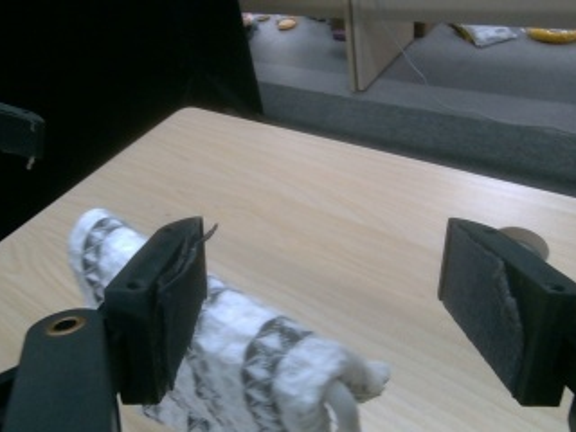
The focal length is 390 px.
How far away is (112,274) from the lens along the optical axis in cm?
16.5

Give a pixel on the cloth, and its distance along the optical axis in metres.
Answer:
(251,353), 0.123 metres

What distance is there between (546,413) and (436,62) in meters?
1.852

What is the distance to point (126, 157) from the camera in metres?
0.591

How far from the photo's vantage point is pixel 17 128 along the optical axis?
209mm

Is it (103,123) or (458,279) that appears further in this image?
(103,123)

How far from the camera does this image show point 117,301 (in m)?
0.065

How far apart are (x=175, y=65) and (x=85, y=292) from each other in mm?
1404

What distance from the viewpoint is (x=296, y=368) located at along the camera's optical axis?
0.115 meters

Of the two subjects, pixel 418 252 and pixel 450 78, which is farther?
pixel 450 78

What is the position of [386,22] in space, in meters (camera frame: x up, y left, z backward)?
(0.852, -0.432, -1.714)

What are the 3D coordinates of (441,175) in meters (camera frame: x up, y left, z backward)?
(0.046, -0.173, -0.438)

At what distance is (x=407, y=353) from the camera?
30.7cm

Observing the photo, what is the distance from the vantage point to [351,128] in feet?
5.712

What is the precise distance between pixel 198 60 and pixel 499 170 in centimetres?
114.1

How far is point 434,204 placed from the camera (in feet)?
1.349

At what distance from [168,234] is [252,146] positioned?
0.474m

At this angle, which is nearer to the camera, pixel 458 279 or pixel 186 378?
pixel 458 279
